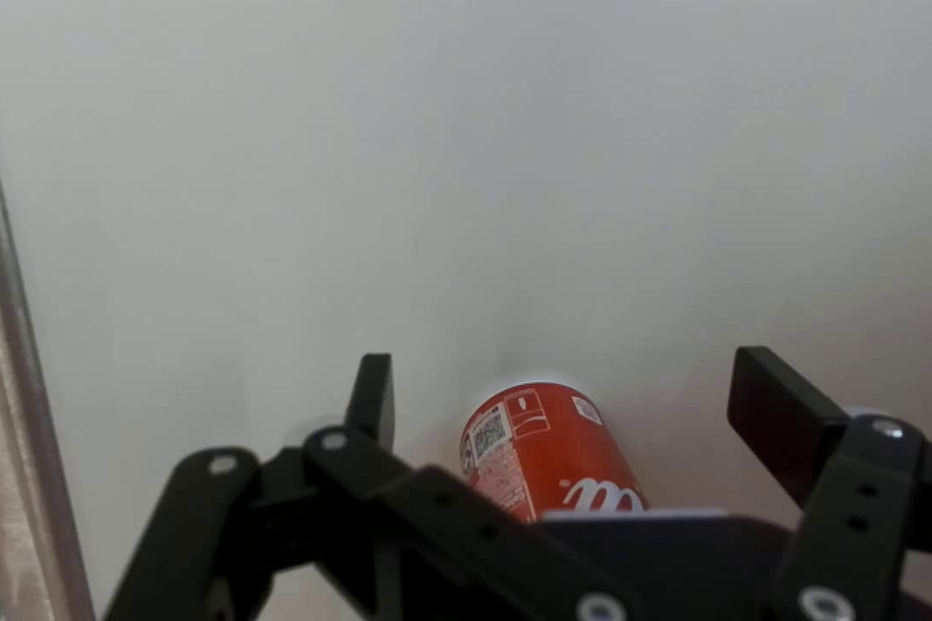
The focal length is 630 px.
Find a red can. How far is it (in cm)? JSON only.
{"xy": [543, 462], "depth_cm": 19.1}
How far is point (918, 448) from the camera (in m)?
0.109
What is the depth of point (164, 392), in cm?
22.1
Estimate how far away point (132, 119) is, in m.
0.184
